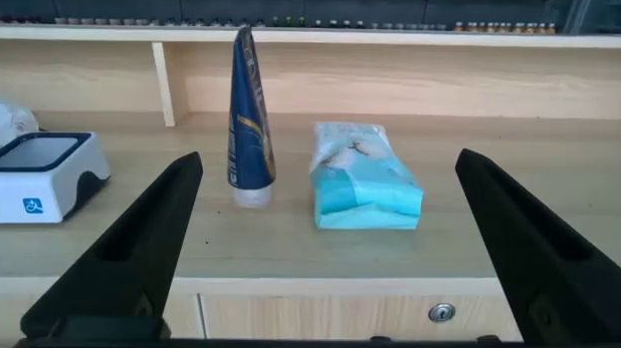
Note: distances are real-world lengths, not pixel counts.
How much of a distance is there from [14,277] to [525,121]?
774 millimetres

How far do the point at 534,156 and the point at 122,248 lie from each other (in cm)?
58.5

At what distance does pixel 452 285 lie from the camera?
27.0 cm

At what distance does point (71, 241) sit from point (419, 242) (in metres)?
0.341

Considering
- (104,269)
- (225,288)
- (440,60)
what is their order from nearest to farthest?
(104,269), (225,288), (440,60)

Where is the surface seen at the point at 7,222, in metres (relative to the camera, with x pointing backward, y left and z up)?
(-0.340, 0.319, -0.051)

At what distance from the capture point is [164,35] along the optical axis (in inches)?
22.40

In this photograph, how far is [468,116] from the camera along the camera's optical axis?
26.12 inches

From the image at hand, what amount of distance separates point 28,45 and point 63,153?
479 millimetres

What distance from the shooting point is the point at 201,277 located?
0.876 feet

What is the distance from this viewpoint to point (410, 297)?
0.880 ft

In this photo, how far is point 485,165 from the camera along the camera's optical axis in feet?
0.357

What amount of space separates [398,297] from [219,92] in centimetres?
53.6

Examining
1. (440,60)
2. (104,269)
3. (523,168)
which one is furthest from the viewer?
(440,60)

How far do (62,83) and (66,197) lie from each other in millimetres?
491

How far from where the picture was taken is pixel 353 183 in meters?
0.314

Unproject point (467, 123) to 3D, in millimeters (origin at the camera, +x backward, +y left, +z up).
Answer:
(-626, -297, 95)

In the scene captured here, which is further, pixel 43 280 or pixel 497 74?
pixel 497 74

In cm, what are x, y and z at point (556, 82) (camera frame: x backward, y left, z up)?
(-64.1, -47.6, 17.8)

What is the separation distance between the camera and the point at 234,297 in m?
0.265

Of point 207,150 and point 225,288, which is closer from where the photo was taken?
point 225,288

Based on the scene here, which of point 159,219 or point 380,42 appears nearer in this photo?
point 159,219

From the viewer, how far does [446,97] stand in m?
0.658
